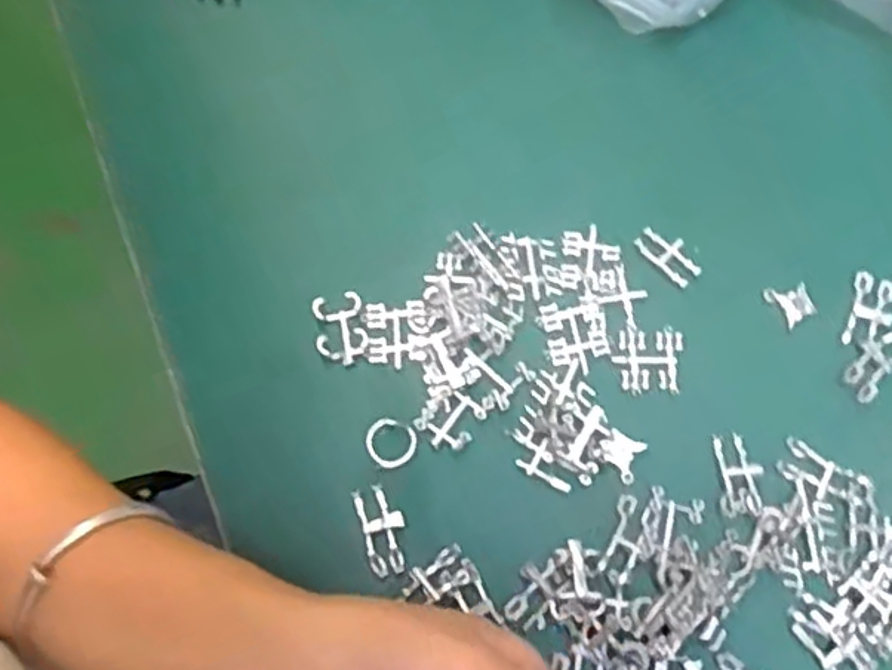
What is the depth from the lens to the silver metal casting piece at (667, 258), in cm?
38.1
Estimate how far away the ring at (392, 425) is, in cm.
35.7
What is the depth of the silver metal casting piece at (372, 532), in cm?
34.4
